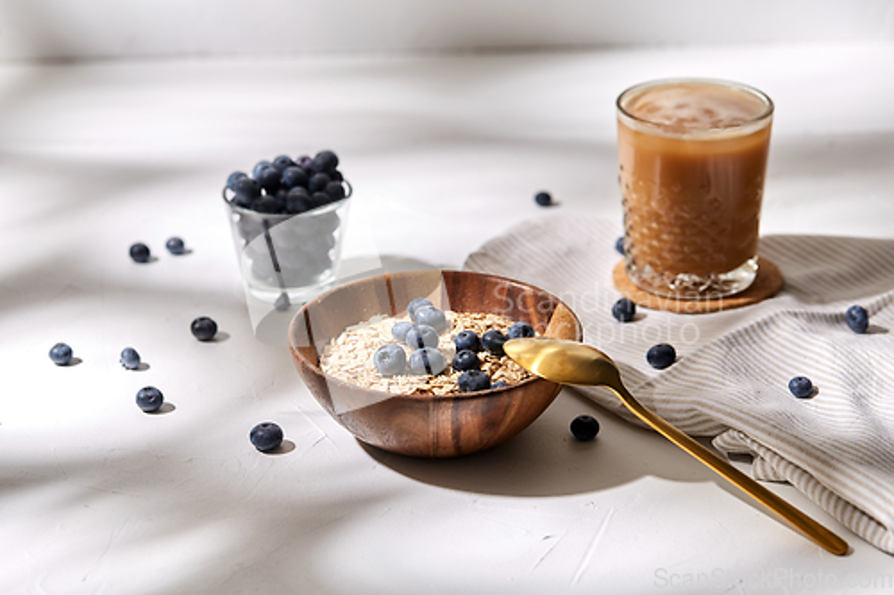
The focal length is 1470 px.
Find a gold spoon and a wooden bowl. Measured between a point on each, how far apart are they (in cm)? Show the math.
Gold spoon: pixel (610, 377), depth ≈ 66.5 cm
Wooden bowl: pixel (428, 410), depth ≈ 63.9 cm
Gap across the image ≈ 8.3 cm
Depth gap = 66.5 − 63.9 = 2.6 cm
Straight-line distance = √(gap across the image² + depth gap²) = √(8.3² + 2.6²) = 8.7 cm
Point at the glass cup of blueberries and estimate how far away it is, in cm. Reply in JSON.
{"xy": [288, 226], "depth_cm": 80.5}
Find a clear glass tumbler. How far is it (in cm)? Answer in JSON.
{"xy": [692, 184], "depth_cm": 78.3}
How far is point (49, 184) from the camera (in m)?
1.019
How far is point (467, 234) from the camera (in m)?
0.920
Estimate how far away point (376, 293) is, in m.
0.731
